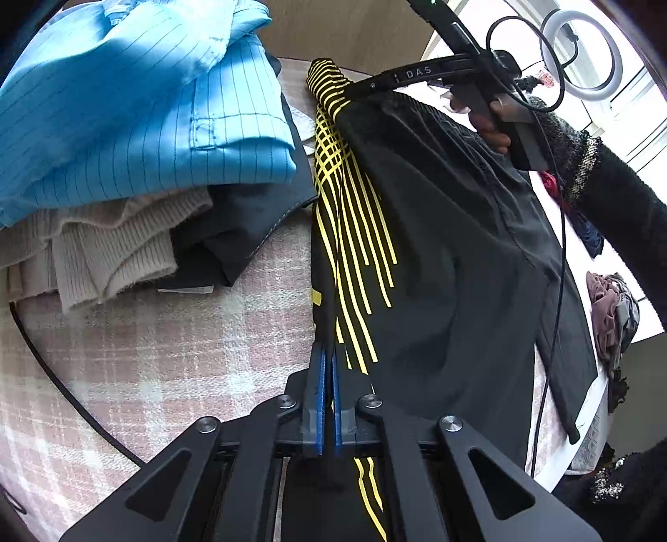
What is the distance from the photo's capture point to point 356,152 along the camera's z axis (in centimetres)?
19.1

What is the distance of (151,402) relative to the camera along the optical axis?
96 mm

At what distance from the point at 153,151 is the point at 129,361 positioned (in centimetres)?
10.3

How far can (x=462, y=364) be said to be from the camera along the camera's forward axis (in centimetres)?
15.1

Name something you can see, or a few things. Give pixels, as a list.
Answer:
- black cable [561, 277]
- white ring light [582, 54]

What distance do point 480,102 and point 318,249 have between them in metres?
0.210

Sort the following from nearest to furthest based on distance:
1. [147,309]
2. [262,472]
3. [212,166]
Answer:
1. [262,472]
2. [212,166]
3. [147,309]

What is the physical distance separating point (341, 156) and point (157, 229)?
153mm

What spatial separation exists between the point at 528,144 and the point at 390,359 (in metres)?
0.256

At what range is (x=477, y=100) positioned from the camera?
0.164 m

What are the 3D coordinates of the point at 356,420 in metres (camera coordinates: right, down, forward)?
(0.009, 0.046, 0.075)

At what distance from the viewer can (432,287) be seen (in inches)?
6.57

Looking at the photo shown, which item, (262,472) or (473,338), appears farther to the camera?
(473,338)

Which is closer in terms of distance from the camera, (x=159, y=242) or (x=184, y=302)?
(x=159, y=242)

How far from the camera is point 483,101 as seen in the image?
162 millimetres

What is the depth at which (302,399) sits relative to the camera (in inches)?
3.27

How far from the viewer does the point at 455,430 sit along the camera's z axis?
6.2cm

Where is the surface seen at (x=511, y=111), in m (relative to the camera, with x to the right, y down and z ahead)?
(0.169, -0.157, 0.152)
